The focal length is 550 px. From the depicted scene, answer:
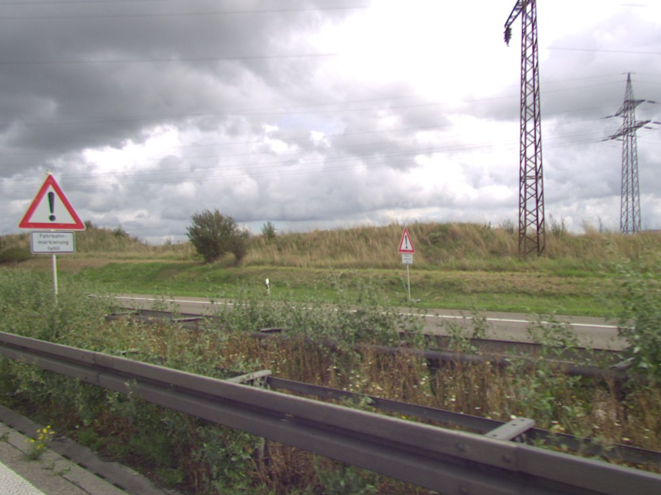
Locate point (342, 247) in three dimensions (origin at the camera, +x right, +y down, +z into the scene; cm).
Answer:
(82, -1, 3616)

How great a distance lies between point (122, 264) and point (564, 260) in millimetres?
35976

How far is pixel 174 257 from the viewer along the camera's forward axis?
44751 millimetres

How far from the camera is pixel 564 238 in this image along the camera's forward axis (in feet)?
92.6

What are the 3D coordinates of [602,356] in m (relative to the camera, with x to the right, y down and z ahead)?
(2.12, 0.83, 4.12)

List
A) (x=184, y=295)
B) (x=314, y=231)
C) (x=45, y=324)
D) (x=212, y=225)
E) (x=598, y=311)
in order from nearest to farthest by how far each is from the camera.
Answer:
1. (x=45, y=324)
2. (x=598, y=311)
3. (x=184, y=295)
4. (x=212, y=225)
5. (x=314, y=231)

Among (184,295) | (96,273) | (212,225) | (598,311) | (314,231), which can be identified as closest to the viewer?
(598,311)

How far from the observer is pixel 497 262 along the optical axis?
2744cm

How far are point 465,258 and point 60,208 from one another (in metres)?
21.8

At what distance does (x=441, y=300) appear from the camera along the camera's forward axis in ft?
69.0

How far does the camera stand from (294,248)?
39.5 metres

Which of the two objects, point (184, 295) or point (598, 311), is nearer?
point (598, 311)

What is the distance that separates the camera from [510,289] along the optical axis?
19849 mm

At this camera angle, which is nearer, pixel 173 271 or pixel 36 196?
pixel 36 196

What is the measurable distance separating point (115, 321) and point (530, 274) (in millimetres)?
17335

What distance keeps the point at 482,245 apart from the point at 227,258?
17.2m

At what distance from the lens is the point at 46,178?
420 inches

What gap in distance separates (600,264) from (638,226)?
8084 mm

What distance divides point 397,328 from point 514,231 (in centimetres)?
2860

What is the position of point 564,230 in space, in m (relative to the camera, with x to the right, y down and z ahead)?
(12.34, -0.89, 28.25)

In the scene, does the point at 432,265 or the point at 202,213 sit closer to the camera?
the point at 432,265

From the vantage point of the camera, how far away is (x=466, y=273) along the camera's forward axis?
948 inches

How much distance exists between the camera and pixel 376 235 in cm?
3515
